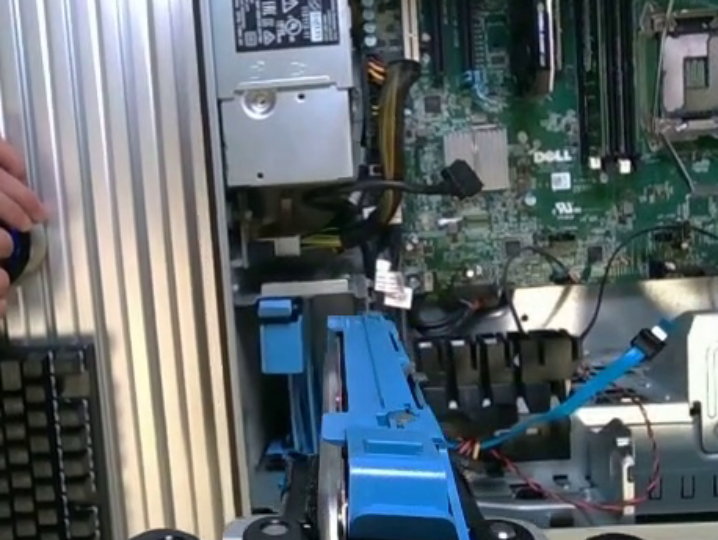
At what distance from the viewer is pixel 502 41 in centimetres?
43.8

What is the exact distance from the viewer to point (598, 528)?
32.1 centimetres

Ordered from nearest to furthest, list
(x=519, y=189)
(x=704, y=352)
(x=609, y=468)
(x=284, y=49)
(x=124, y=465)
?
1. (x=284, y=49)
2. (x=609, y=468)
3. (x=704, y=352)
4. (x=519, y=189)
5. (x=124, y=465)

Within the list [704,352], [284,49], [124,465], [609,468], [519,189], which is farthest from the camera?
[124,465]

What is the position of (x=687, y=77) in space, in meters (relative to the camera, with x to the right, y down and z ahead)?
(0.230, -0.135, 0.438)

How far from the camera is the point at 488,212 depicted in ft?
1.481

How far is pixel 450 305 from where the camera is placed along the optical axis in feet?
1.527

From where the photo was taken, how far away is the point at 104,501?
483 mm

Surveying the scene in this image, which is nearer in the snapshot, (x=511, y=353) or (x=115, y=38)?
(x=511, y=353)

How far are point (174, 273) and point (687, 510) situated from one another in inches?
15.18

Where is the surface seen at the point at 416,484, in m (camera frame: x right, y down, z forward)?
(0.010, 0.038, 0.112)

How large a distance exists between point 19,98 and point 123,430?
276 mm

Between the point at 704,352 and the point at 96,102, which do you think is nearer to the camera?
the point at 704,352

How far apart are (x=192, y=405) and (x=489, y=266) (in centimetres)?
25.6

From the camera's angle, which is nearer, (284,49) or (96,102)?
(284,49)

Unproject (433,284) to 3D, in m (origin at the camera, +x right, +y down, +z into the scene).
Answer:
(0.054, 0.011, 0.457)

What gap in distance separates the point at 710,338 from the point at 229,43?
12.66 inches

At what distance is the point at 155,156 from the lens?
0.467m

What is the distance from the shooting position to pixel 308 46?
0.959 ft

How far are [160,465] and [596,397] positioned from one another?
1.094ft

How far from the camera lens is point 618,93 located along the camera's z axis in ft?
1.411

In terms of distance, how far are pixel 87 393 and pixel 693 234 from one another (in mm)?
465

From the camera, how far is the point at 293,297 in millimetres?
320
